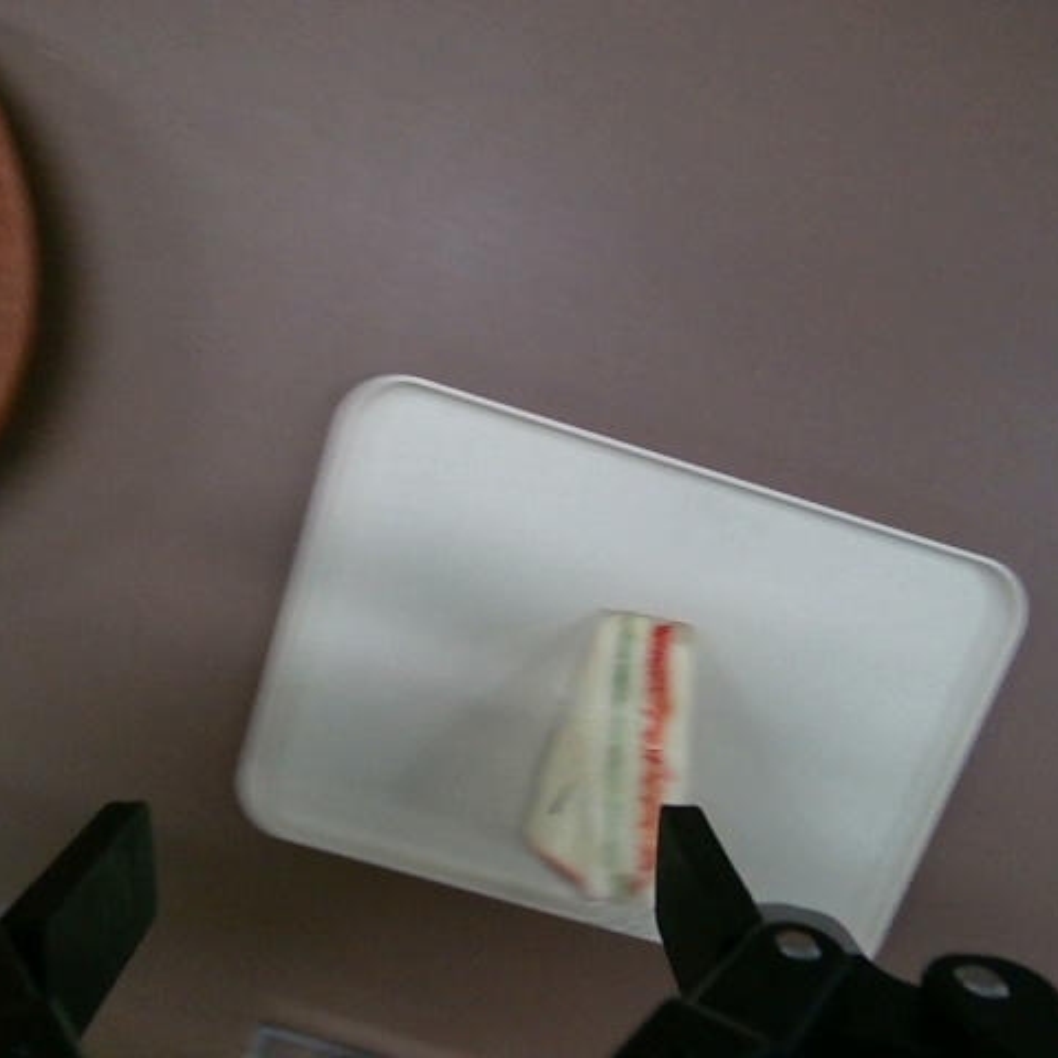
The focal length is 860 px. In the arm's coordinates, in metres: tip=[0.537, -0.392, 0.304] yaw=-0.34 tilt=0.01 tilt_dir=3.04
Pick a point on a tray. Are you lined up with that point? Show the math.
Tray: pixel (426, 552)
Where the gripper would land: (456, 547)
Error right in the image ≈ -0.015 m
Error up in the image ≈ -0.002 m
Image right, in the arm's axes = (cos(yaw), sin(yaw)) = (cos(-0.34), sin(-0.34)) = (0.943, -0.333)
Image up, in the arm's axes = (-sin(yaw), cos(yaw)) = (0.333, 0.943)
Move = error right · image right + error up · image up = -0.015 · (0.943, -0.333) + (-0.002) · (0.333, 0.943) = (-0.015, 0.003) m
Target = tip + move = (0.537, -0.392) + (-0.015, 0.003) = (0.522, -0.389) m
Distance to move = √((-0.015)² + 0.003²) = 0.015 m
Lined up (within 0.02 m)? 0.015 < 0.02, so yes
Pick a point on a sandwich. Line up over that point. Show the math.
Sandwich: pixel (620, 750)
Where the gripper would land: (456, 547)
Error right in the image ≈ 0.078 m
Error up in the image ≈ -0.090 m
Image right, in the arm's axes = (cos(yaw), sin(yaw)) = (cos(-0.34), sin(-0.34)) = (0.943, -0.333)
Image up, in the arm's axes = (-sin(yaw), cos(yaw)) = (0.333, 0.943)
Move = error right · image right + error up · image up = 0.078 · (0.943, -0.333) + (-0.090) · (0.333, 0.943) = (0.044, -0.111) m
Target = tip + move = (0.537, -0.392) + (0.044, -0.111) = (0.581, -0.503) m
Distance to move = √(0.044² + (-0.111)²) = 0.119 m
Lined up to begin with (within 0.02 m)? 0.119 ≥ 0.02, so no
